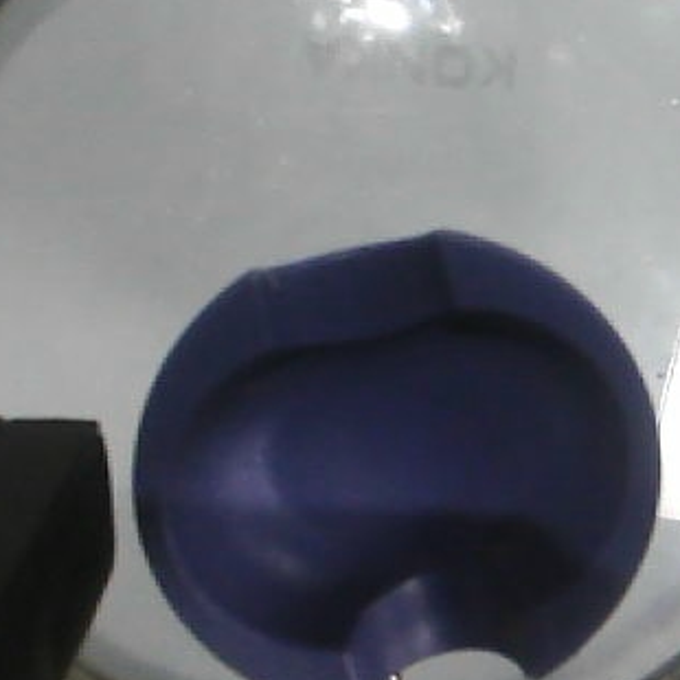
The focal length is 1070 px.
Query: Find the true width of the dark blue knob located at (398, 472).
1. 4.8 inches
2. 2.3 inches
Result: 2
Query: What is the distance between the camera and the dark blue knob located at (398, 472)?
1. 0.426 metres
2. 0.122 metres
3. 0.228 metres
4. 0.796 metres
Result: 2
